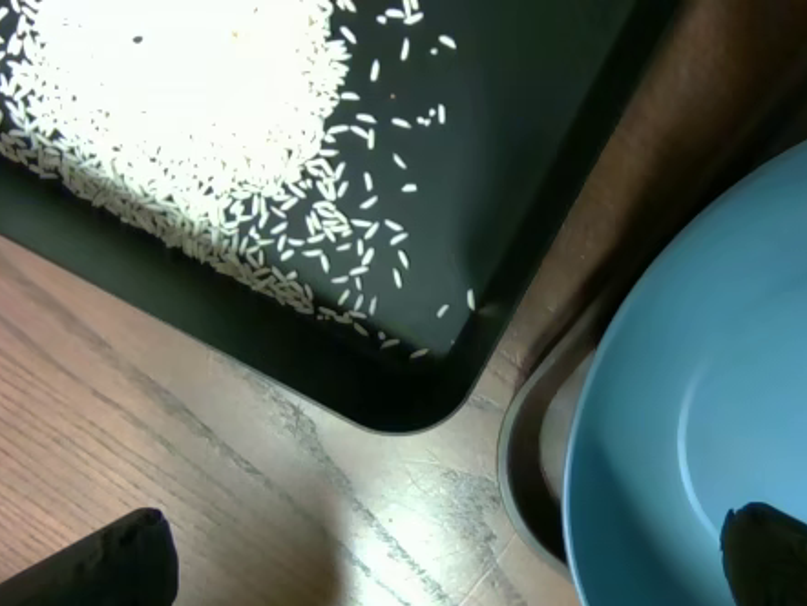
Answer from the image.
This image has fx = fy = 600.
Distance from the end of the fingers to the black tray @ (535, 81), please. [centimeters] Return JSON. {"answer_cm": 14.5}
